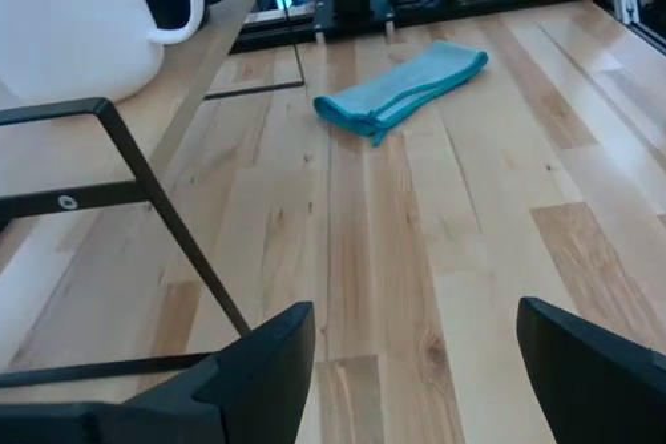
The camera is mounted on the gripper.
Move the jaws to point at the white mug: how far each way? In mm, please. 155 left, 73 up
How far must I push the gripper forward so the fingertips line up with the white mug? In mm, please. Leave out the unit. 122
